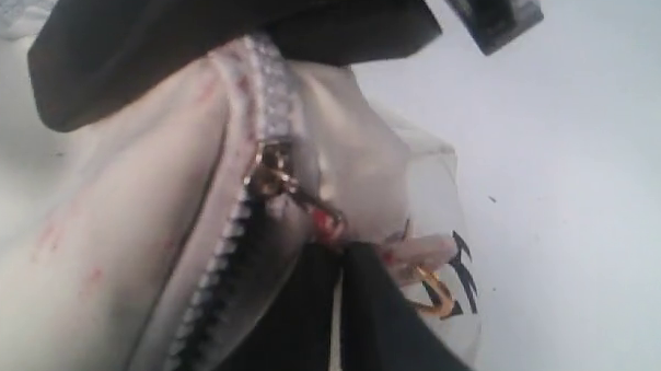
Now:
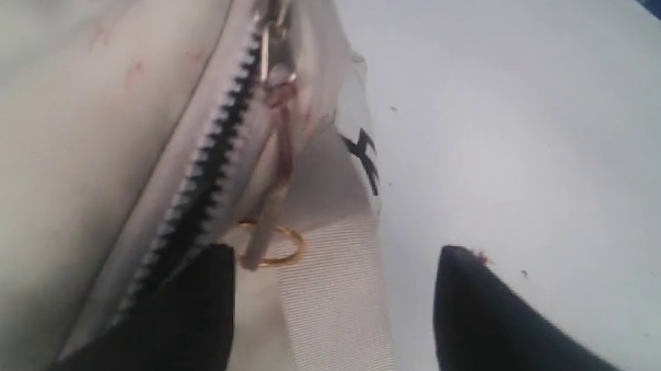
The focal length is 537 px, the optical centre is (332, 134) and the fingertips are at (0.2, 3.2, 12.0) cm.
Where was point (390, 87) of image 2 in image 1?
[486, 174]
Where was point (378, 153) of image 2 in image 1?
[474, 259]
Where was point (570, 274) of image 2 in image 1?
out of view
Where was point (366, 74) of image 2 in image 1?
[456, 167]
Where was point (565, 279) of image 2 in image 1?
out of view
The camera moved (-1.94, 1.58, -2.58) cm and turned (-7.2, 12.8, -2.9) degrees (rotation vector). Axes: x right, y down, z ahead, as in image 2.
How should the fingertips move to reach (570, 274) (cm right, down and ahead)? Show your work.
Match in image 1: out of view, so can't triangulate
Estimated depth ≈ 32.9 cm
Right of the camera ≈ 14.5 cm
Down from the camera ≈ 8.4 cm
Offset = (right, down, depth) - fingertips = (14.5, 8.4, 32.9) - (0.2, 3.2, 12.0) = (14.3, 5.2, 20.9) cm
Between the fingers? no
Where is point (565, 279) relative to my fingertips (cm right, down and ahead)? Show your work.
Match in image 1: out of view, so can't triangulate
Estimated depth ≈ 32.5 cm
Right of the camera ≈ 13.9 cm
Down from the camera ≈ 8.7 cm
Offset = (right, down, depth) - fingertips = (13.9, 8.7, 32.5) - (0.2, 3.2, 12.0) = (13.7, 5.5, 20.5) cm
Between the fingers? no
